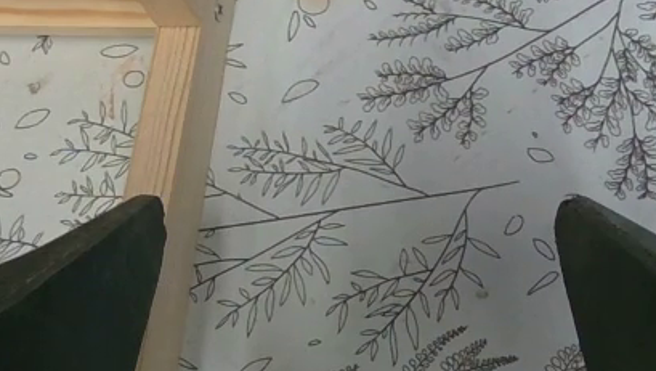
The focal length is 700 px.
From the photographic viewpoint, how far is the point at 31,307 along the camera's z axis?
96mm

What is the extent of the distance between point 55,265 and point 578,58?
0.482 feet

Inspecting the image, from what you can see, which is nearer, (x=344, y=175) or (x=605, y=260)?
(x=605, y=260)

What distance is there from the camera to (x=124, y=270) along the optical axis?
130 millimetres

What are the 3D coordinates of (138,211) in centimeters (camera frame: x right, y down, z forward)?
(-3.7, 0.5, 13.8)

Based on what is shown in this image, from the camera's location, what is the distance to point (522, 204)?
0.18m

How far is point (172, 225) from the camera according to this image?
0.568 ft

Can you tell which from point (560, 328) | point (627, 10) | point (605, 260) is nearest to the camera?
point (605, 260)

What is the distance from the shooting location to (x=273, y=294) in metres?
0.18

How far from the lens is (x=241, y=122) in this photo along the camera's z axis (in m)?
0.20

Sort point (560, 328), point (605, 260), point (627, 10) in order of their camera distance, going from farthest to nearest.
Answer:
point (627, 10) → point (560, 328) → point (605, 260)

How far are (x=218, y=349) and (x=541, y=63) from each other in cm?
11.6

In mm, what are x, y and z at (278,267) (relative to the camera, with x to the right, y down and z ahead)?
(-13, 21, 185)

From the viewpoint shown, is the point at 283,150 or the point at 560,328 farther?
the point at 283,150

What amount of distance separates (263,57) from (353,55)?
0.03m

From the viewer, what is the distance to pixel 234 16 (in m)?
0.21

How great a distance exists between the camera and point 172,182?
0.564 ft

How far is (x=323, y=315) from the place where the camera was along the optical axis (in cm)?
18.0

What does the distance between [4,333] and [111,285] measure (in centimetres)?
3.6

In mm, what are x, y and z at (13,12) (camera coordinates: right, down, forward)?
(-91, -51, 202)

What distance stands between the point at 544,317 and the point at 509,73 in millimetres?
67

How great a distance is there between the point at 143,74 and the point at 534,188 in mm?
117
